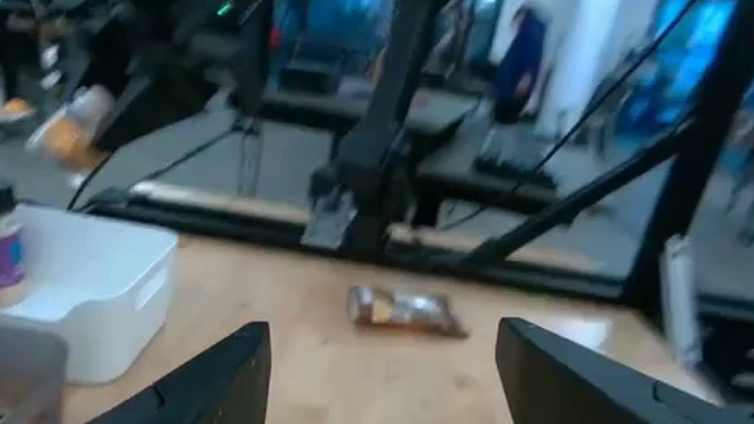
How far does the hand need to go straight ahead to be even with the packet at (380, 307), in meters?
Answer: ~0.370 meters
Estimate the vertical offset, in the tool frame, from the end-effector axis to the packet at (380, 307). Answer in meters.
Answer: down 0.179 meters
